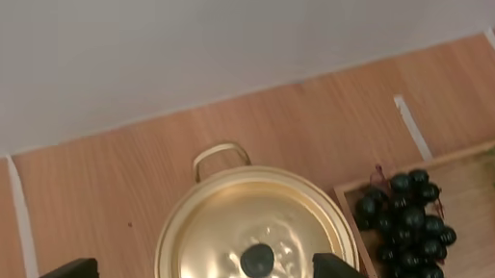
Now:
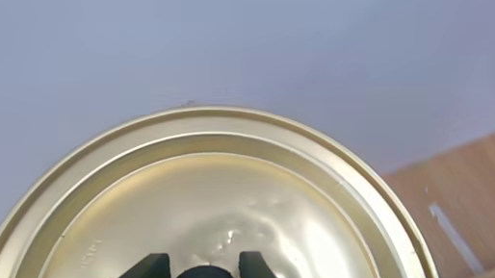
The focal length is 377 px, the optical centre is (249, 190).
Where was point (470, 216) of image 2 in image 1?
[429, 111]
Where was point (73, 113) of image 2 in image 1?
out of view
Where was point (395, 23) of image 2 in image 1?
out of view
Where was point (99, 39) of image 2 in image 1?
out of view
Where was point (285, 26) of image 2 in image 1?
out of view
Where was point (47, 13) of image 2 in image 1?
out of view
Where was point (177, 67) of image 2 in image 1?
out of view
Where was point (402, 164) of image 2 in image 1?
[376, 54]
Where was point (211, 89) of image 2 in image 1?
out of view
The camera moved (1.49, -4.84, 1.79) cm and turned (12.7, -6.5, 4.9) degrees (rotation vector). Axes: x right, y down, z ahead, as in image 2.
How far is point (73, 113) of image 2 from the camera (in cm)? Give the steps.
Same point in image 1: out of view, so can't triangulate
Estimated depth ≈ 22.9 cm
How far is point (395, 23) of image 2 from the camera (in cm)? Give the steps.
Same point in image 1: out of view, so can't triangulate
Estimated depth ≈ 26.4 cm
